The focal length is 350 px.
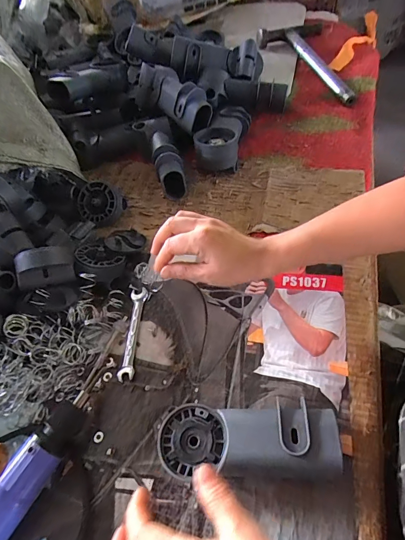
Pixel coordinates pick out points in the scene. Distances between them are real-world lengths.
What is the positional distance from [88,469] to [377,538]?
26.2 centimetres

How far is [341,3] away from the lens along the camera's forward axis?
1.903m

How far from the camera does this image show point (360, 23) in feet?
2.599

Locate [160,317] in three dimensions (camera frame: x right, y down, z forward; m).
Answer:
(-0.052, 0.058, 0.426)

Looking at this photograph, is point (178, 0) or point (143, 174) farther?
point (178, 0)

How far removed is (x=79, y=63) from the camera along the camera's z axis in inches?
28.82

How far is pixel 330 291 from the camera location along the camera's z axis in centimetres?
41.3

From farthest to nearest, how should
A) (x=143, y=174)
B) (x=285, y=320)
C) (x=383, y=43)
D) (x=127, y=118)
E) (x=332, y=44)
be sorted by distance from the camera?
1. (x=383, y=43)
2. (x=332, y=44)
3. (x=127, y=118)
4. (x=143, y=174)
5. (x=285, y=320)

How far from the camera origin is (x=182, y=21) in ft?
2.560

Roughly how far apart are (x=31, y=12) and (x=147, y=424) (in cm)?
96.3

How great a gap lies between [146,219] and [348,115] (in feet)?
1.301

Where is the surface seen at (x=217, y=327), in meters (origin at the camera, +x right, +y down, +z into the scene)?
(0.018, 0.068, 0.413)

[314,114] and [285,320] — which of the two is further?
[314,114]

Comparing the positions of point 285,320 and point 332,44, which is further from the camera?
point 332,44

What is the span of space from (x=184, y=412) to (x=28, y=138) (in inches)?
17.25

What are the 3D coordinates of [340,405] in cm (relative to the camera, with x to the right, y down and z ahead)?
(13.7, 13.3, 34.1)

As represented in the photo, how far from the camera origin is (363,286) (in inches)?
16.17

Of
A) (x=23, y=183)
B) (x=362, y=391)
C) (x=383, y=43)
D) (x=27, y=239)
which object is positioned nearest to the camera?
(x=362, y=391)

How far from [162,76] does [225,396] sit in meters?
0.495

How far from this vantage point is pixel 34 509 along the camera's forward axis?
32.8cm

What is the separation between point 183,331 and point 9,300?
0.707ft

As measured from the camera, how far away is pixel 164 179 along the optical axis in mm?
495

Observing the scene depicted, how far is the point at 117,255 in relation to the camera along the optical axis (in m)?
0.462
